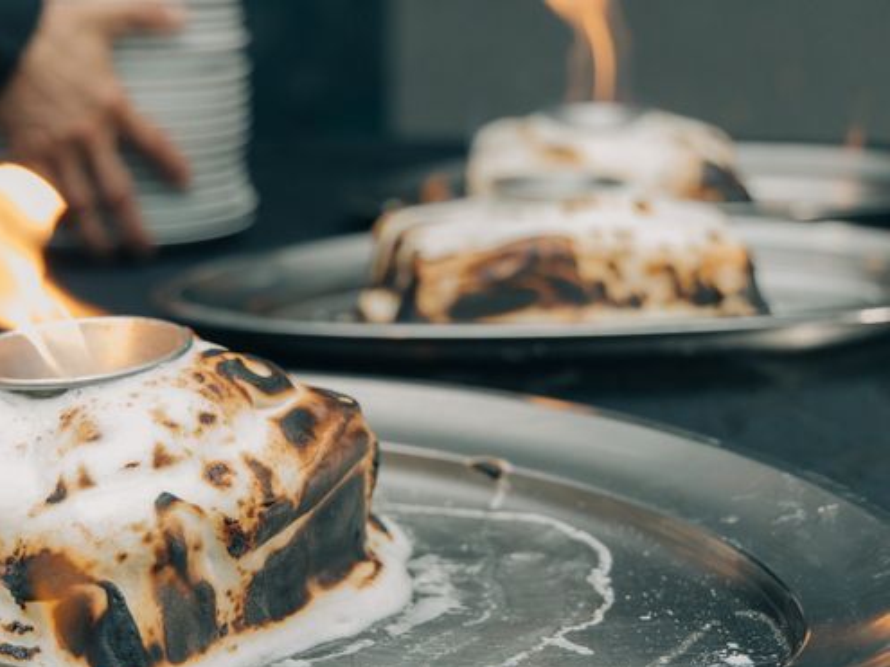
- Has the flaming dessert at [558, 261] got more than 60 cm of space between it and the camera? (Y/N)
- Y.
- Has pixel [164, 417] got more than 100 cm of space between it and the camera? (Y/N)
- N.
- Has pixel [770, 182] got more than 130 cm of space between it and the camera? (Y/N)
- Y.
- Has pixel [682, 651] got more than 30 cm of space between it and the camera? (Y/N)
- Y.
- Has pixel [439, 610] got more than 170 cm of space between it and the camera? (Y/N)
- N.
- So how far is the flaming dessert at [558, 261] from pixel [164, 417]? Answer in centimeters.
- 40 cm.
